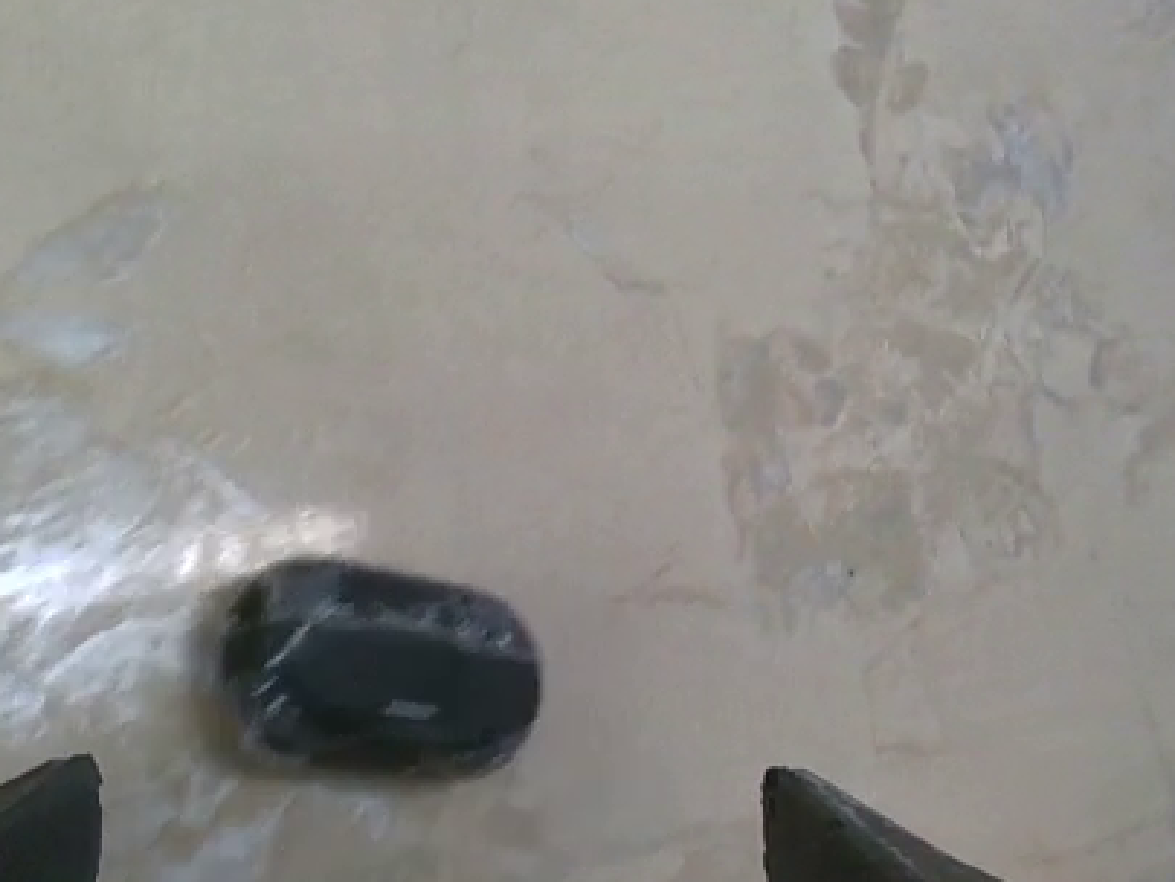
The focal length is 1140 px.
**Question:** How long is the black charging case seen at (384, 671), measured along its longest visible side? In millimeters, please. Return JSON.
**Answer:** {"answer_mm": 64}

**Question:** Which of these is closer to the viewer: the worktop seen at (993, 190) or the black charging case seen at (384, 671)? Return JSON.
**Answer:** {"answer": "black charging case"}

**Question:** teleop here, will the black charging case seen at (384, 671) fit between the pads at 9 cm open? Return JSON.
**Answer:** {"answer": true}

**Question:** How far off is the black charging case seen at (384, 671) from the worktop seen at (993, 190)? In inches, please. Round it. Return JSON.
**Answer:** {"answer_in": 11}

